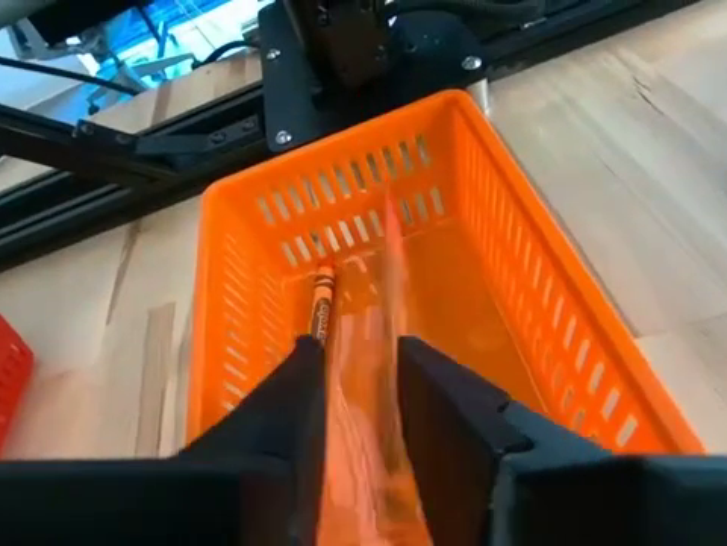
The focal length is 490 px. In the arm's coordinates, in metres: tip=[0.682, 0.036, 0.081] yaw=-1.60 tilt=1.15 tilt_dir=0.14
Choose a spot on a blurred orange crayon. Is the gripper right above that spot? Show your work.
Blurred orange crayon: at (394, 255)
Where the gripper would land: (435, 477)
Error right in the image ≈ -0.001 m
Error up in the image ≈ 0.093 m
Image right, in the arm's axes = (cos(yaw), sin(yaw)) = (cos(-1.60), sin(-1.60)) = (-0.029, -1.000)
Image up, in the arm's axes = (-sin(yaw), cos(yaw)) = (1.000, -0.029)
Move = error right · image right + error up · image up = -0.001 · (-0.029, -1.000) + 0.093 · (1.000, -0.029) = (0.093, -0.002) m
Target = tip + move = (0.682, 0.036) + (0.093, -0.002) = (0.775, 0.034) m
Length of the move = √(0.093² + (-0.002)²) = 0.093 m
Lined up (within 0.02 m)? 0.093 ≥ 0.02, so no
